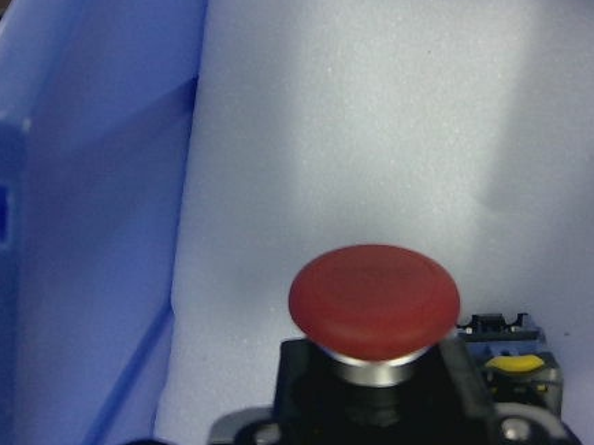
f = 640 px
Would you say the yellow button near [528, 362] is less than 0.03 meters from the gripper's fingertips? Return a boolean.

False

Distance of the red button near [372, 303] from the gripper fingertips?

2.3 centimeters.

